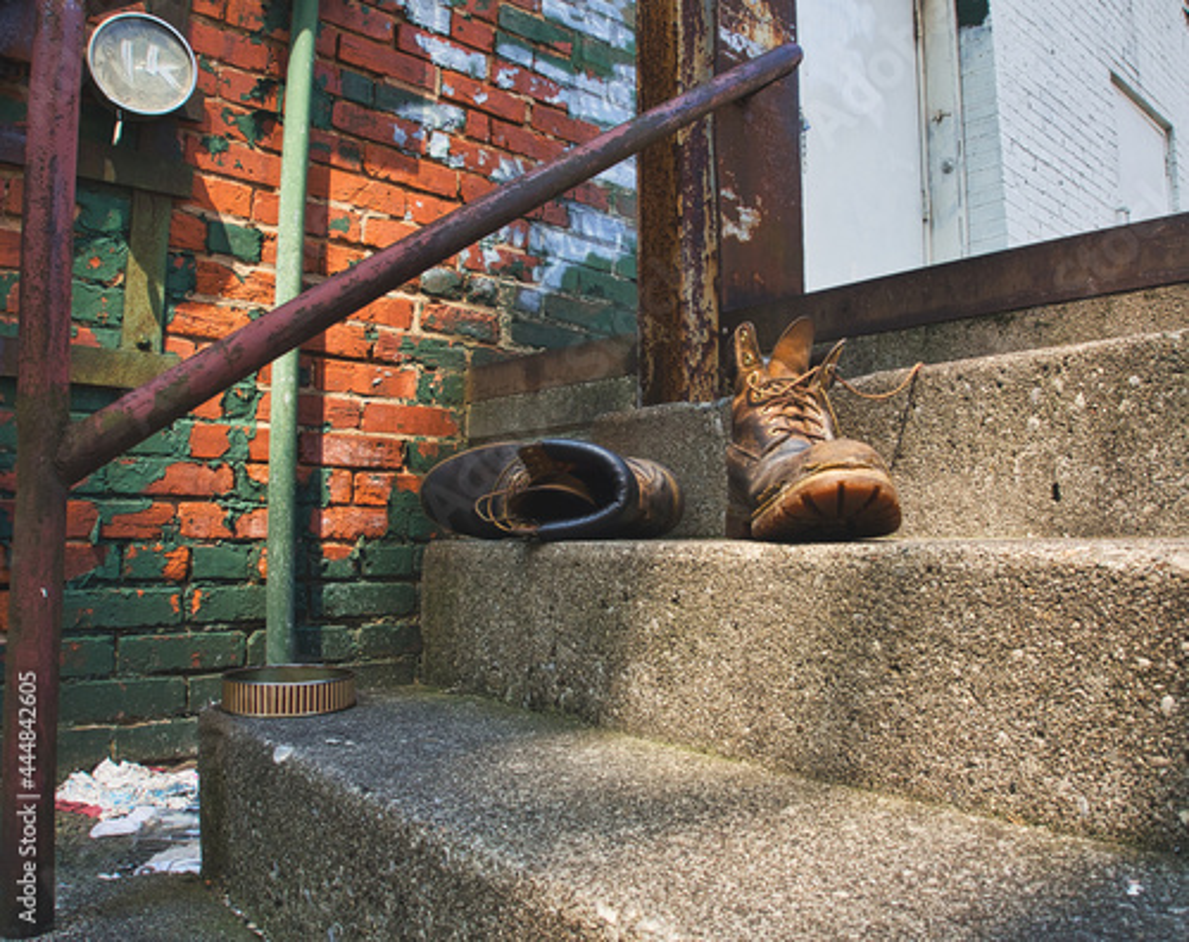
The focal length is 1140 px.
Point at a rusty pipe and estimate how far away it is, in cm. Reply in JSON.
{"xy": [393, 272], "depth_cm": 118.0}
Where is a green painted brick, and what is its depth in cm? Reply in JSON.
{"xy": [122, 700], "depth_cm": 163.7}
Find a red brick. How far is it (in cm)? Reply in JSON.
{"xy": [350, 450], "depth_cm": 187.0}
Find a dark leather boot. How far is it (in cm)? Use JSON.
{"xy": [552, 493], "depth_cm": 154.2}
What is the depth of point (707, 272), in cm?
174.2
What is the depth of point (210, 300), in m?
1.75
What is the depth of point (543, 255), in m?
2.21
